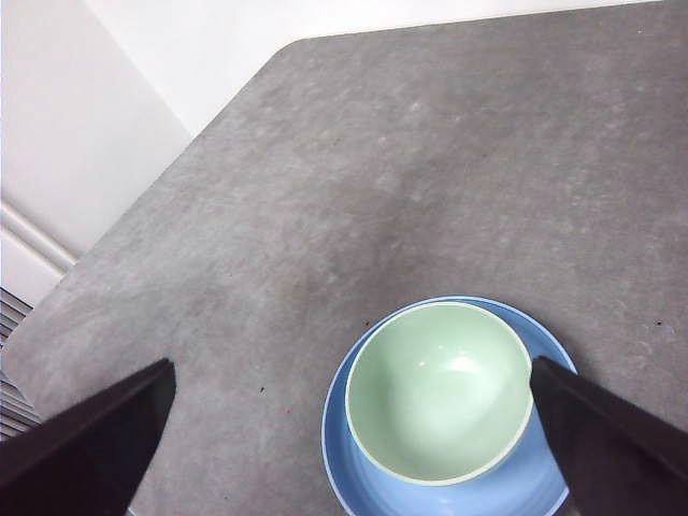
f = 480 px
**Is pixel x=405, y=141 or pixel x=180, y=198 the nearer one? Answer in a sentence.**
It's pixel x=405, y=141.

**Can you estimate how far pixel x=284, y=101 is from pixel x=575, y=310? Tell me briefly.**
Roughly 625 mm.

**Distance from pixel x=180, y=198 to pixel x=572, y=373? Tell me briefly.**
About 756 mm apart.

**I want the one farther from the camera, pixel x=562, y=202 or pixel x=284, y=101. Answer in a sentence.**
It would be pixel x=284, y=101.

